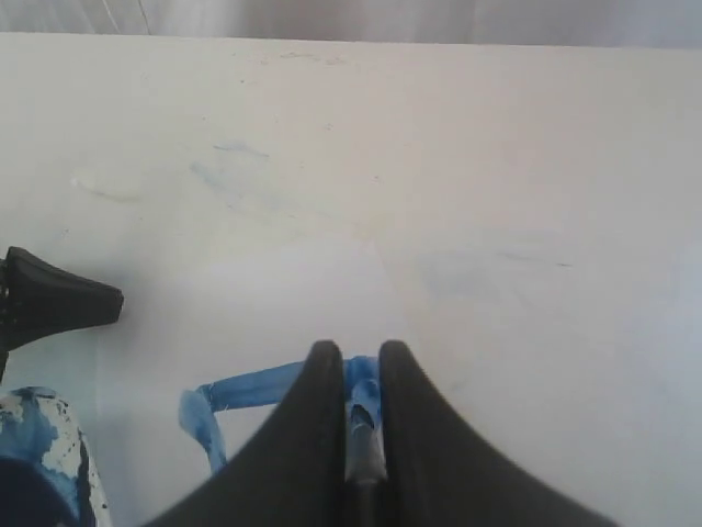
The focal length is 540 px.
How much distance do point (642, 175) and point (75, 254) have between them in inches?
18.19

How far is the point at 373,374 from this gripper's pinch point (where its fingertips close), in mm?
244

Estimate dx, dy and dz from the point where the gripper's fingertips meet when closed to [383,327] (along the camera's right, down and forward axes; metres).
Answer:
(0.022, 0.028, 0.258)

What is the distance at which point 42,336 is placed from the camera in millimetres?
353

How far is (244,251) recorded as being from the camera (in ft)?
1.398

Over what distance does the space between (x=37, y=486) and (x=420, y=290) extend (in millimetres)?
270

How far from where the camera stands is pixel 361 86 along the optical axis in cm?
53.8

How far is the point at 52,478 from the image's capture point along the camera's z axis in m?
0.323

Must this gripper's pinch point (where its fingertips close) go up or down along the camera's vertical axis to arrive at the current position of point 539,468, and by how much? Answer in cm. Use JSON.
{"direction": "down", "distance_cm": 9.9}

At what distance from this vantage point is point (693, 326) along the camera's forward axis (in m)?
0.364

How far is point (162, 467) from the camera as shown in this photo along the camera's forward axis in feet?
1.091

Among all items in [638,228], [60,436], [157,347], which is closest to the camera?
[60,436]

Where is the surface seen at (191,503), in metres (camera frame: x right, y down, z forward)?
(-0.019, 0.031, 0.065)

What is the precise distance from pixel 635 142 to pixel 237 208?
34.4 centimetres

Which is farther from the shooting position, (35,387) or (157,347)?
(157,347)

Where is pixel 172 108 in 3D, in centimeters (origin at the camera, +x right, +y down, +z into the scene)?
(-17.6, -13.1, 53.9)

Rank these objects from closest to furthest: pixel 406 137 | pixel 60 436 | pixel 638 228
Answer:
pixel 60 436 → pixel 638 228 → pixel 406 137

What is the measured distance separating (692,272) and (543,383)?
144 mm

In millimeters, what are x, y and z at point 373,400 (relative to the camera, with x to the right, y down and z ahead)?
(15, 102, 346)

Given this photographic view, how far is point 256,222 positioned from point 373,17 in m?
0.338

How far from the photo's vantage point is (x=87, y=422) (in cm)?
35.2

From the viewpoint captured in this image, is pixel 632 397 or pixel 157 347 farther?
pixel 157 347

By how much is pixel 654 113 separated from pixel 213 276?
406mm

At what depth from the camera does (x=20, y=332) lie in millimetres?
336

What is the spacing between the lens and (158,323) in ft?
1.289

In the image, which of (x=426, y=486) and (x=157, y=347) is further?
(x=157, y=347)

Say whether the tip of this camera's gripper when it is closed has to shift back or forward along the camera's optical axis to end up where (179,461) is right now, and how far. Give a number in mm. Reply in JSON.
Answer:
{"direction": "forward", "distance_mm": 213}
